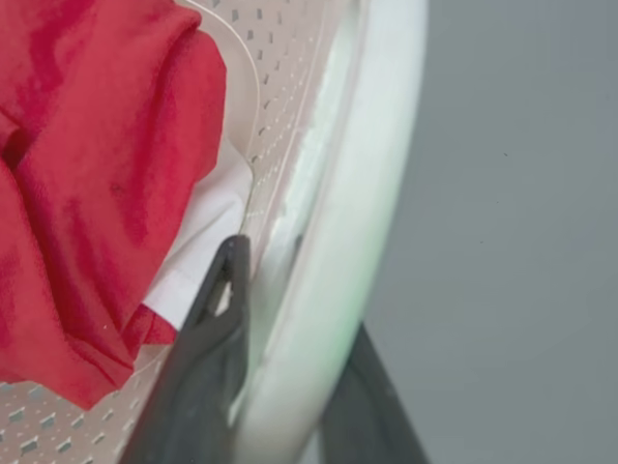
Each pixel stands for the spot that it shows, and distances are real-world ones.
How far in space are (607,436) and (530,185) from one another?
21.6cm

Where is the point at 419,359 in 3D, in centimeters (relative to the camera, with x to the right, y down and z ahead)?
(9.0, 10.4, 43.2)

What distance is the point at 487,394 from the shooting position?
436 millimetres

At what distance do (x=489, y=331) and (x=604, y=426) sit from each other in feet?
0.399

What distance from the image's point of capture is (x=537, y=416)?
17.30 inches

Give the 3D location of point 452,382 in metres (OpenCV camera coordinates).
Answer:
(0.117, 0.123, 0.434)

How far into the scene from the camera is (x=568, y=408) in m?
0.443

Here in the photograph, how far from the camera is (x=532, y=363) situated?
44.3 centimetres

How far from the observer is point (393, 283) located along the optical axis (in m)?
0.436

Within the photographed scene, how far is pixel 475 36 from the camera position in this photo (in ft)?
1.506

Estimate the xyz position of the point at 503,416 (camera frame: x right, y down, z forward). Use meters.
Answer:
(0.158, 0.151, 0.436)

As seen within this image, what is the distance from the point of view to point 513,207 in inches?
17.83

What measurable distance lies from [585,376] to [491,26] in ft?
1.011

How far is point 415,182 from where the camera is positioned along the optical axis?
446 mm

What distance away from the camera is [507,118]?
458 mm

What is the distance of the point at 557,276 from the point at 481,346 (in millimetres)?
88
